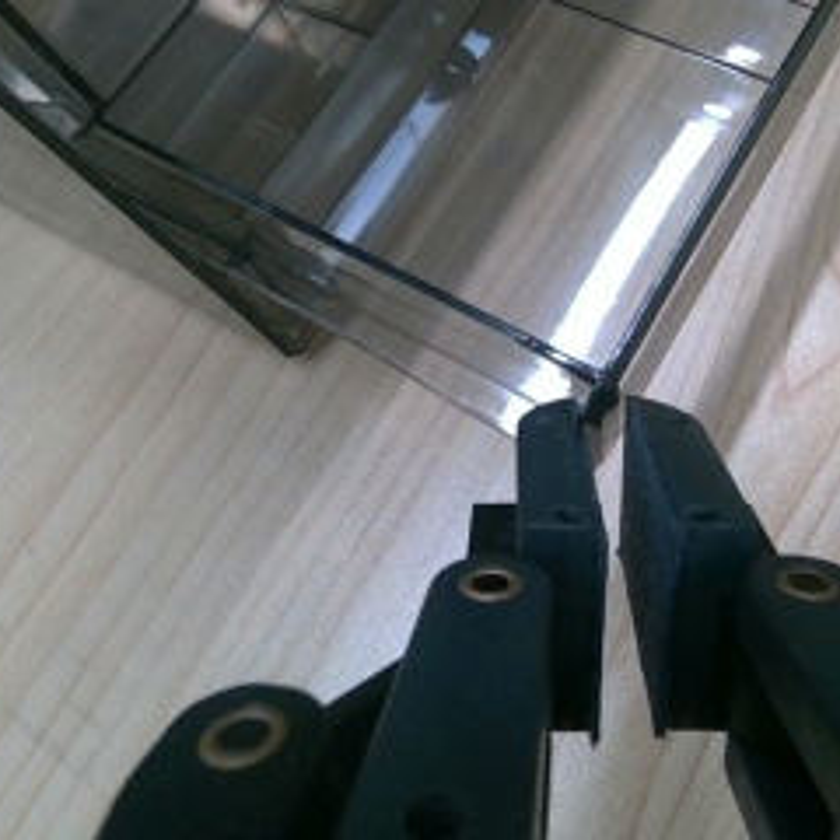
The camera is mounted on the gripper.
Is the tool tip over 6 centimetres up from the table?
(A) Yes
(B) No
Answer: B
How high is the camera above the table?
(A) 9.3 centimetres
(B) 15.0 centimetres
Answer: B
